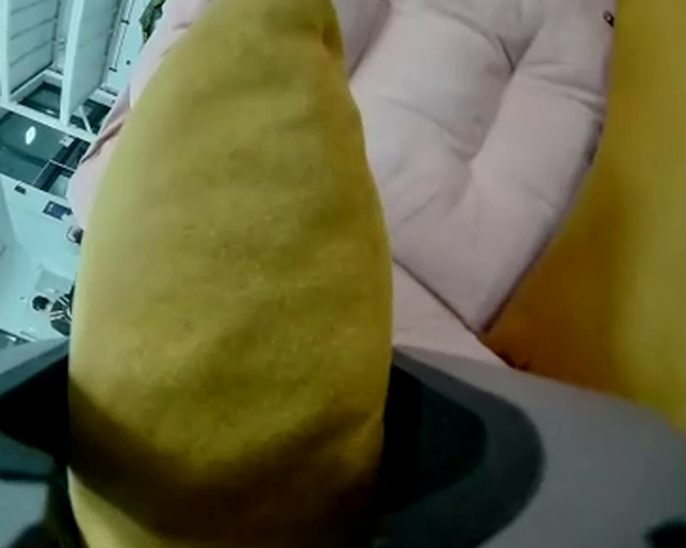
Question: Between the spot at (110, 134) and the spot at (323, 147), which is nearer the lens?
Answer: The spot at (323, 147)

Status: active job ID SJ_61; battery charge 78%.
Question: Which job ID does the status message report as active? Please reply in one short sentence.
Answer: The active job ID is SJ_61.

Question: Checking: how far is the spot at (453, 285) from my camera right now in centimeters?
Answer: 28.2 cm

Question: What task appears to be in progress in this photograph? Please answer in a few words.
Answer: Grasping a yellow cushion.

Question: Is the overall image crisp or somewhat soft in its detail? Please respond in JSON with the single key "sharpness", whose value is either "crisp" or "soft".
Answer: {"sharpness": "soft"}

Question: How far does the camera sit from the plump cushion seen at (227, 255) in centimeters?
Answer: 5.4 cm

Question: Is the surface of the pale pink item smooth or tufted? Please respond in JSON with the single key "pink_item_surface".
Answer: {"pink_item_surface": "tufted"}

